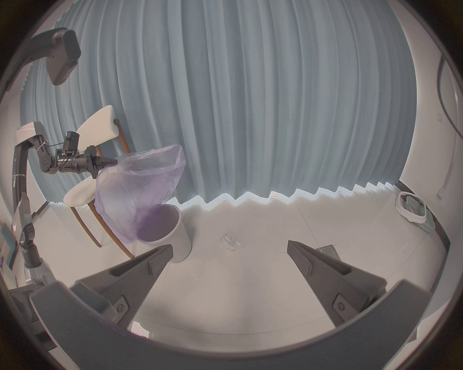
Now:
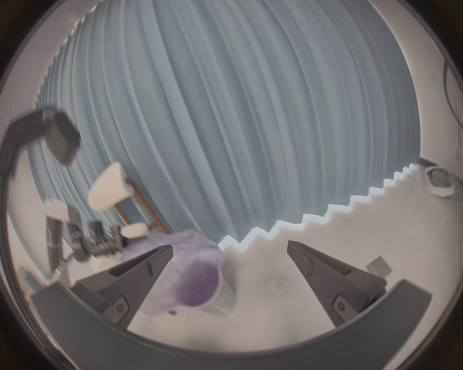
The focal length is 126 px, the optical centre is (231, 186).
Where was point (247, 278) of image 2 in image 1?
[206, 234]
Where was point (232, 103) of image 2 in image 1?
[227, 70]
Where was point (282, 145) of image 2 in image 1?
[263, 119]
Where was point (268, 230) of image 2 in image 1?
[235, 198]
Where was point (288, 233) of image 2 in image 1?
[253, 204]
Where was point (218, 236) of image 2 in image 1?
[188, 193]
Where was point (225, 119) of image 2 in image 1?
[217, 83]
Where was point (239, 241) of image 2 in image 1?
[206, 202]
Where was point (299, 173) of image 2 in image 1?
[273, 149]
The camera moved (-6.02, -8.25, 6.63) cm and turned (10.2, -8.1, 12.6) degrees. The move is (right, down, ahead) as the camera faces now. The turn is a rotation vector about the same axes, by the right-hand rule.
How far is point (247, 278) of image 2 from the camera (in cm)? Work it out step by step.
Match in image 1: (206, 234)
Lens distortion: too large to triangulate
Estimated depth ≈ 59.9 cm
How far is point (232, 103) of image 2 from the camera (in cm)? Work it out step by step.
Match in image 1: (227, 70)
Lens distortion: too large to triangulate
Estimated depth ≈ 49.5 cm
